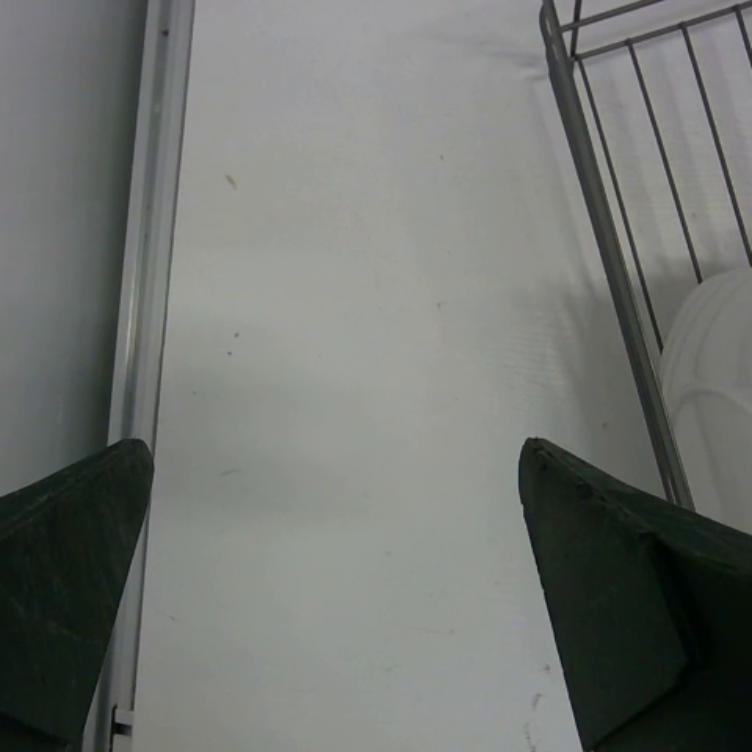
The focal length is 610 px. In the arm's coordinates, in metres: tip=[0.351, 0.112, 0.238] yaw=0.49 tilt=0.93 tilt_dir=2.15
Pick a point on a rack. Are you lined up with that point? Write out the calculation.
Rack: pixel (716, 90)
Where the gripper would land if it went straight down: (390, 425)
Error right in the image ≈ 0.195 m
Error up in the image ≈ 0.198 m
Image right, in the arm's axes = (cos(yaw), sin(yaw)) = (cos(0.49), sin(0.49)) = (0.882, 0.471)
Image up, in the arm's axes = (-sin(yaw), cos(yaw)) = (-0.471, 0.882)
Move = error right * image right + error up * image up = 0.195 * (0.882, 0.471) + 0.198 * (-0.471, 0.882) = (0.079, 0.266) m
New position = tip + move = (0.351, 0.112) + (0.079, 0.266) = (0.430, 0.378) m
Distance to move = sqrt(0.079^2 + 0.266^2) = 0.277 m
Lined up (within 0.02 m)? 0.277 >= 0.02, so no
